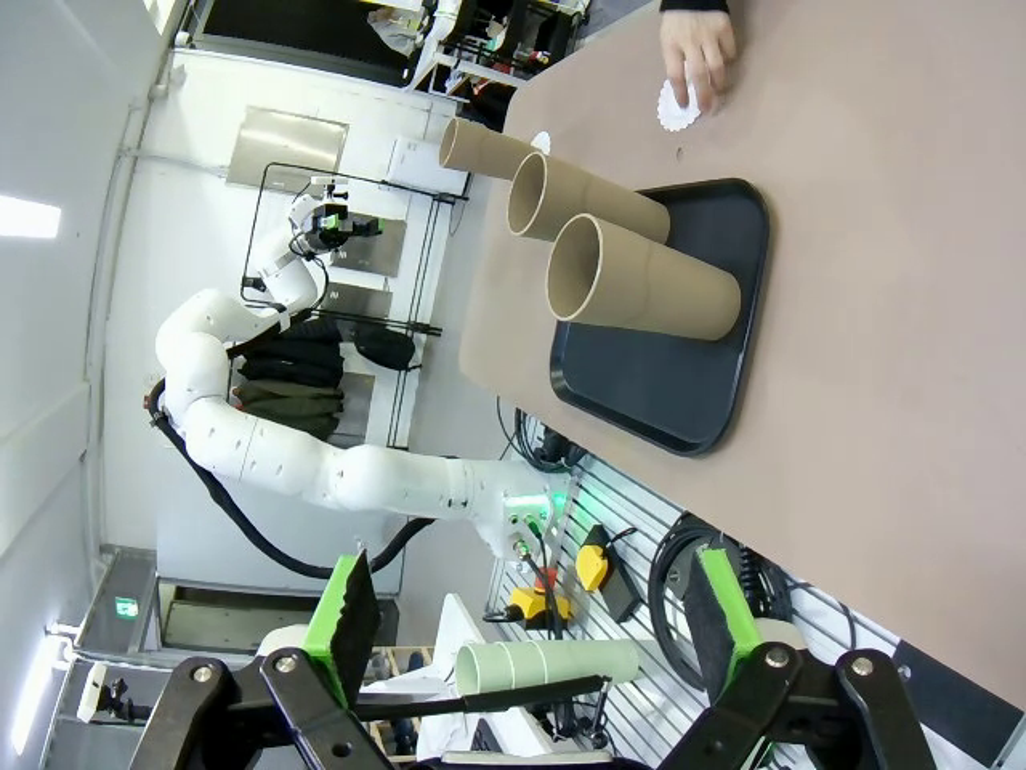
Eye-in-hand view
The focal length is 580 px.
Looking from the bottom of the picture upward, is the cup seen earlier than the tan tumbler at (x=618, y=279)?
no

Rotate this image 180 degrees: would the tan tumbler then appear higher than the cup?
yes

